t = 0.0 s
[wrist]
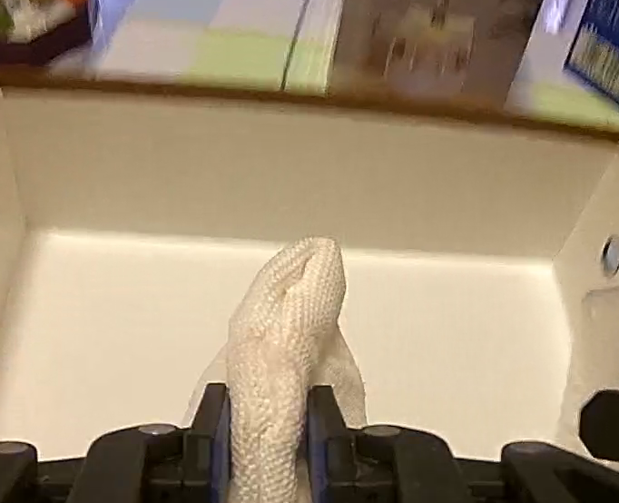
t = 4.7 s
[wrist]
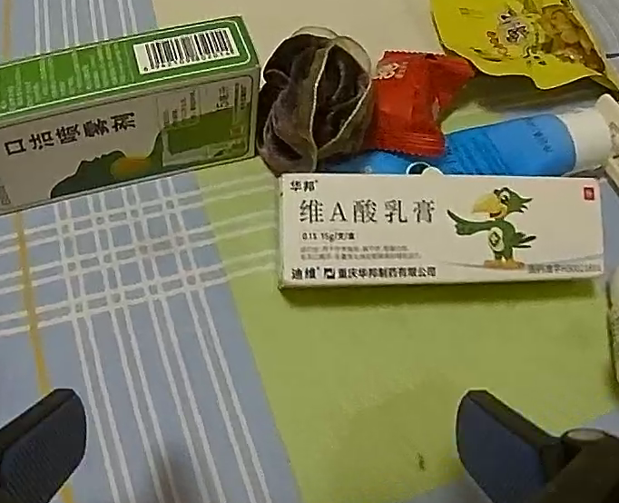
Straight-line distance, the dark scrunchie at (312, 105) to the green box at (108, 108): 0.07 m.
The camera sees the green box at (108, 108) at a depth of 0.22 m.
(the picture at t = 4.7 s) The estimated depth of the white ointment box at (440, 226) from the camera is 0.23 m.
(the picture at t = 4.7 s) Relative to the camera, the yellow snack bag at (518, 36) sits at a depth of 0.31 m.
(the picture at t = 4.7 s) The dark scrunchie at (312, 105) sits 0.23 m from the camera.
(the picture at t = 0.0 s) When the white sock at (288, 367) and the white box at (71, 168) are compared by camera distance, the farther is the white box.
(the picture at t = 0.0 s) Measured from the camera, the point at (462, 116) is 0.33 m away.
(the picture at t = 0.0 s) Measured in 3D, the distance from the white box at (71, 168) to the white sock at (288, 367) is 0.25 m.
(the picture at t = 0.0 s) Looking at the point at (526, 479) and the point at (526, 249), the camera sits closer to the point at (526, 479).
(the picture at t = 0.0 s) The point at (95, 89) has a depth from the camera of 0.30 m.
